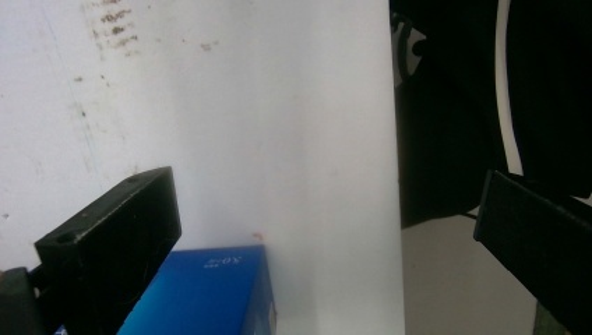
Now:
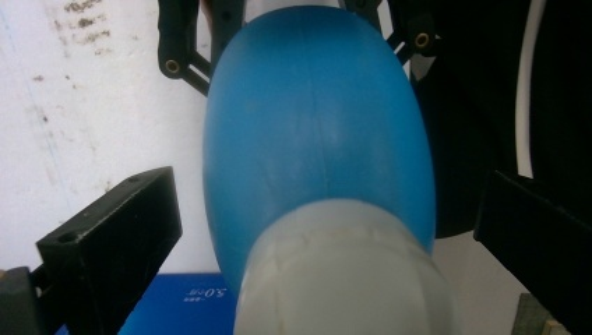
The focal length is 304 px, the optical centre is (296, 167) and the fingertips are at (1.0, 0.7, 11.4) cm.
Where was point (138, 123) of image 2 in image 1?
[162, 113]
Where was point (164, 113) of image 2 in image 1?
[182, 103]
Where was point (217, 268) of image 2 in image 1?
[233, 243]
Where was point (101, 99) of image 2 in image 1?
[130, 94]
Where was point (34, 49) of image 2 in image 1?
[75, 55]
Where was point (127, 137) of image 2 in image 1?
[152, 126]
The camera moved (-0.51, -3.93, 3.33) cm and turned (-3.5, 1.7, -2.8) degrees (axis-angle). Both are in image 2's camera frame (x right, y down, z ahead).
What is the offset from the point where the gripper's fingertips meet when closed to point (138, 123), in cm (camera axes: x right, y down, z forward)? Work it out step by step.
In image 1: (162, 113)
Lens distortion: small
With the camera's turn undone = (162, 113) rotated by (3.5, -1.7, 2.8) degrees = (153, 86)
Disparity in y = 86 − 123 = -37 px
Pixels from centre = 86 − 167 = -81 px
Depth = (focal length × move down − pixels from centre × move ahead) ÷ disparity = (304 × (-3.93) − (-81) × 3.33) ÷ (-37) = (-1194.72 − (-269.73)) ÷ (-37) = -924.99 ÷ (-37) = 25.0 cm
Right of the camera = (x − centre x) × depth ÷ focal length = (138 − 296) × 25.0 ÷ 304 = -13.0 cm
Down from the camera = (y − centre y) × depth ÷ focal length = (123 − 167) × 25.0 ÷ 304 = -3.6 cm
Offset = (right, down, depth) − fingertips = (-13.0, -3.6, 25.0) − (1.0, 0.7, 11.4) = (-14.0, -4.3, 13.6) cm
Between the fingers? no
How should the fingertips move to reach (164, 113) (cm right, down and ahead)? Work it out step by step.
In image 1: (182, 103)
Lens distortion: small
With the camera's turn undone = (182, 103) rotated by (3.5, -1.7, 2.8) degrees = (174, 77)
Disparity in y = 77 − 113 = -36 px
Pixels from centre = 77 − 167 = -90 px
Depth = (focal length × move down − pixels from centre × move ahead) ÷ disparity = (304 × (-3.93) − (-90) × 3.33) ÷ (-36) = (-1194.72 − (-299.7)) ÷ (-36) = -895.02 ÷ (-36) = 24.9 cm
Right of the camera = (x − centre x) × depth ÷ focal length = (164 − 296) × 24.9 ÷ 304 = -10.8 cm
Down from the camera = (y − centre y) × depth ÷ focal length = (113 − 167) × 24.9 ÷ 304 = -4.4 cm
Offset = (right, down, depth) − fingertips = (-10.8, -4.4, 24.9) − (1.0, 0.7, 11.4) = (-11.8, -5.1, 13.5) cm
Between the fingers? no
